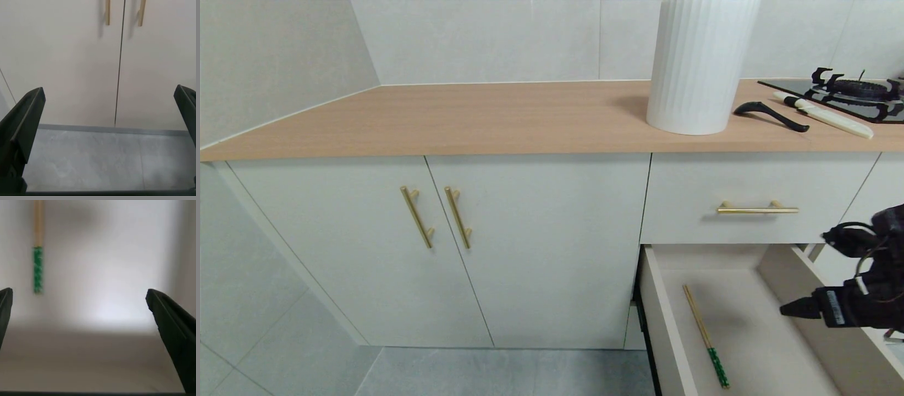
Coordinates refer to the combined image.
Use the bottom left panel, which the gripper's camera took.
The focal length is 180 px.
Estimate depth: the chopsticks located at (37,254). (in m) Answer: 0.276 m
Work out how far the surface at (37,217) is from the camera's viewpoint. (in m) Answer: 0.264 m
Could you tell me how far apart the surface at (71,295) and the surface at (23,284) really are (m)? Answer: 0.084 m
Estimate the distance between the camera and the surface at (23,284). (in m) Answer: 0.288 m
